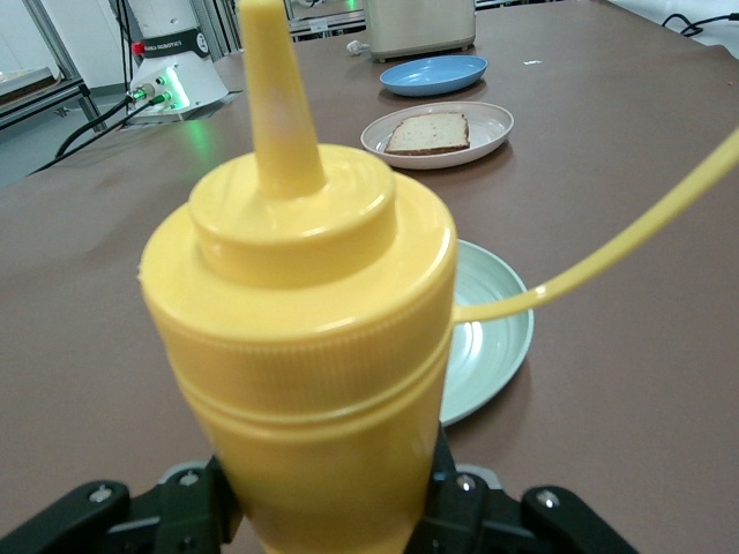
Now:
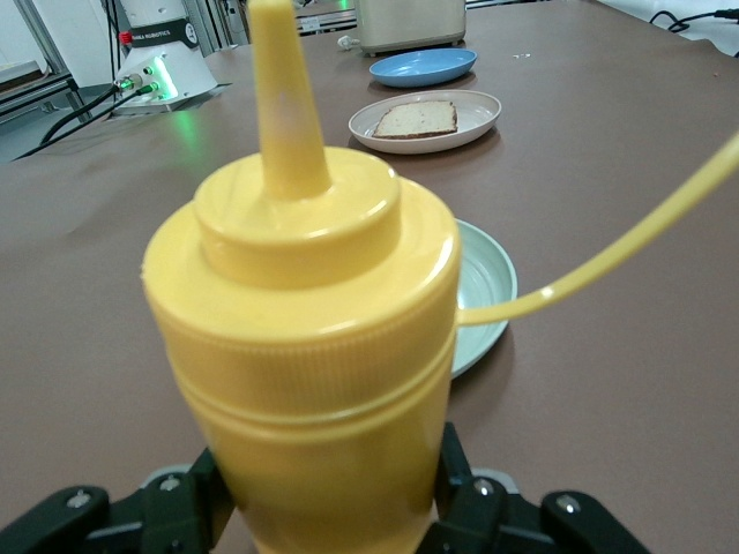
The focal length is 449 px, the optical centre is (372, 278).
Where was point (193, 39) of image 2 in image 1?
[204, 49]
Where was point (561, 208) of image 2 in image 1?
[575, 229]
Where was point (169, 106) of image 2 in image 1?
[181, 115]
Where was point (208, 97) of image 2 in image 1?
[219, 106]
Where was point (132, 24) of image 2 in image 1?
[144, 35]
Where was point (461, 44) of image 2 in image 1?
[471, 49]
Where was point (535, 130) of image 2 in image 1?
[547, 144]
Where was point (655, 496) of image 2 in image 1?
[673, 537]
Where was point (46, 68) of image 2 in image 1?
[59, 74]
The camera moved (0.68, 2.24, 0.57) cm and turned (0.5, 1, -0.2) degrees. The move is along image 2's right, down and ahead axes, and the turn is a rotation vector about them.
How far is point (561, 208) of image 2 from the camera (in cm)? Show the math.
Match in image 1: (575, 229)
Lens distortion: small
Without the rotation = (575, 229) rotated by (-0.5, -1, 0.2) degrees = (566, 234)
Parallax in y = 234 - 208 = 26 px
Pixels from centre = 234 - 278 = -44 px
Depth = (focal length · move down - pixels from centre · move ahead) / parallax = (449 · 2.24 - (-44) · 0.57) / 26 = (1005.76 - (-25.08)) / 26 = 1030.84 / 26 = 39.6 cm
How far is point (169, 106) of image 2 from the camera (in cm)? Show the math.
Match in image 1: (181, 115)
Lens distortion: small
Without the rotation = (181, 115) rotated by (-0.5, -1, 0.2) degrees = (173, 118)
Parallax in y = 118 - 106 = 12 px
Pixels from centre = 118 - 278 = -160 px
Depth = (focal length · move down - pixels from centre · move ahead) / parallax = (449 · 2.24 - (-160) · 0.57) / 12 = (1005.76 - (-91.2)) / 12 = 1096.96 / 12 = 91.4 cm
